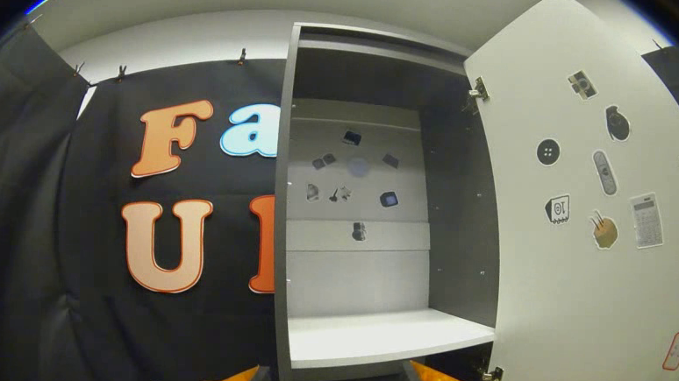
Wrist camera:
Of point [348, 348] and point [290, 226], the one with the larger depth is point [290, 226].
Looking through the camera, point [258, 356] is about 64.6 cm away.
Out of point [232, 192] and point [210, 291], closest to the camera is point [210, 291].
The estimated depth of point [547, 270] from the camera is 29.4 cm.
